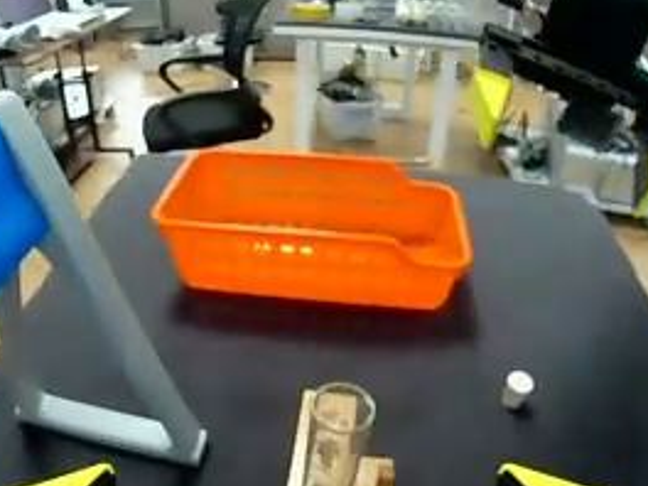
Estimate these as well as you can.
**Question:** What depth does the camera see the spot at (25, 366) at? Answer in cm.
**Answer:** 33.3

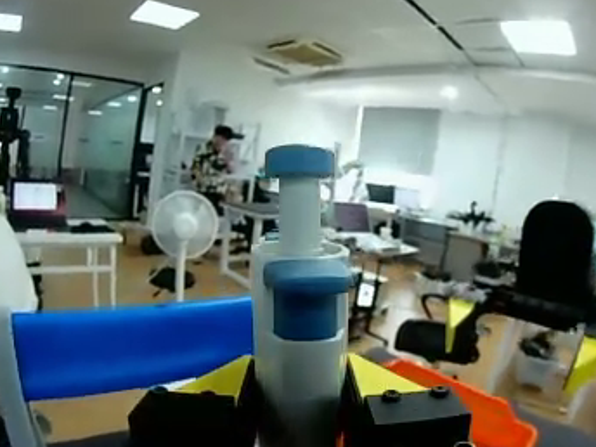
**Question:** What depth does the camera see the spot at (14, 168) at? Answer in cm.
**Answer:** 235.8

